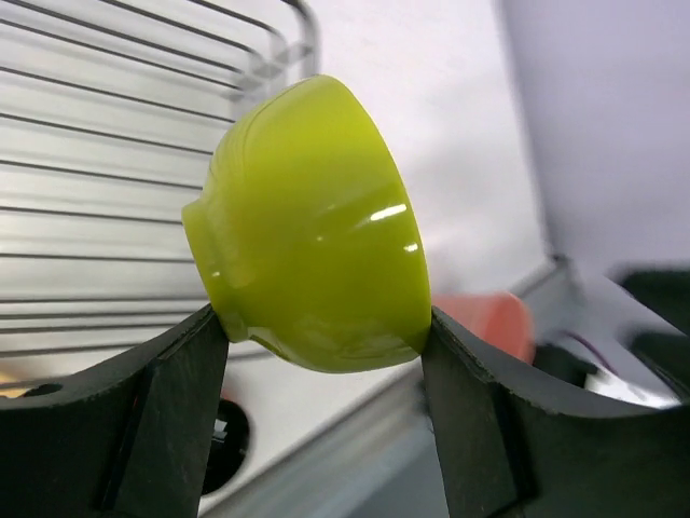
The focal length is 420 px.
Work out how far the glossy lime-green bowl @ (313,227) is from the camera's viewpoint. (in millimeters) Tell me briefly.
The estimated depth of the glossy lime-green bowl @ (313,227) from the camera is 112 mm.
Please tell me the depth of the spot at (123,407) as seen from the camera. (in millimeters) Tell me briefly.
The spot at (123,407) is at a depth of 74 mm.
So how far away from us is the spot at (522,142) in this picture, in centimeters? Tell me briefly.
Looking through the camera, the spot at (522,142) is about 63.7 cm away.
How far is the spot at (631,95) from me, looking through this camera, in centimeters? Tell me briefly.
The spot at (631,95) has a depth from the camera of 56.5 cm.
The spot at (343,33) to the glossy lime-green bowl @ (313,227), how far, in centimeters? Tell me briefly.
The distance of the spot at (343,33) from the glossy lime-green bowl @ (313,227) is about 41.0 cm.
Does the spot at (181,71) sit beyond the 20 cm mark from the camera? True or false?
True.
